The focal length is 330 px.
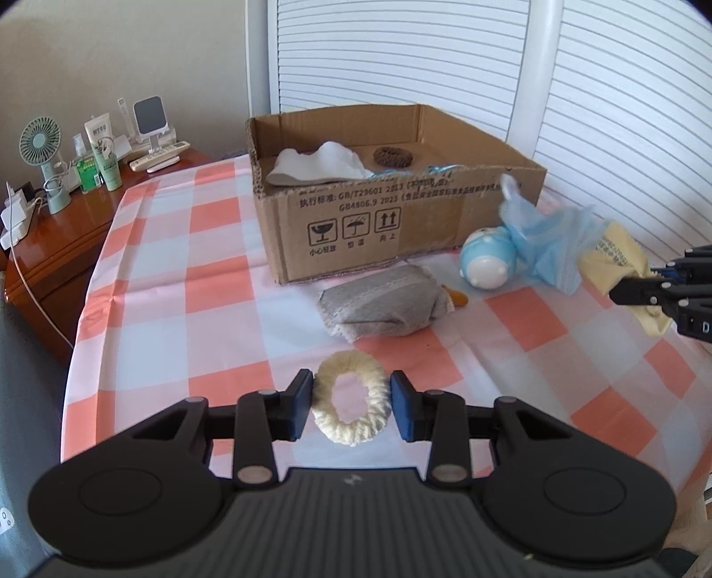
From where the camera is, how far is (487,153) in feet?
1.069

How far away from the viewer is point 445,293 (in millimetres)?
222

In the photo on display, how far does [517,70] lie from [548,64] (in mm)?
78

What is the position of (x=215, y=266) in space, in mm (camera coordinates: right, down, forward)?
(-117, -26, 266)

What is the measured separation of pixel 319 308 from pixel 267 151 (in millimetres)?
272

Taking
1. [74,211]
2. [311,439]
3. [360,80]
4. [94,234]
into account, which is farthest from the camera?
[360,80]

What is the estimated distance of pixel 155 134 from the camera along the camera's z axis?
53.9 centimetres

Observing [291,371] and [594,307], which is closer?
[291,371]

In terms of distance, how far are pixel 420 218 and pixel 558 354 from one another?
14.7 centimetres

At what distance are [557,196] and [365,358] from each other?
0.473 m

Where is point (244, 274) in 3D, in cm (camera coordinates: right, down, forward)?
(-8.7, -1.8, 25.9)

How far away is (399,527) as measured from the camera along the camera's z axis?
0.045m

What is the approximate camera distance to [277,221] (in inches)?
8.14

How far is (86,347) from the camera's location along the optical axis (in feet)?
0.648

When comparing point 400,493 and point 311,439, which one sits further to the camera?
point 311,439

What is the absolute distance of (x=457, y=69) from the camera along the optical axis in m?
0.471

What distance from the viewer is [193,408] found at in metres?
0.085
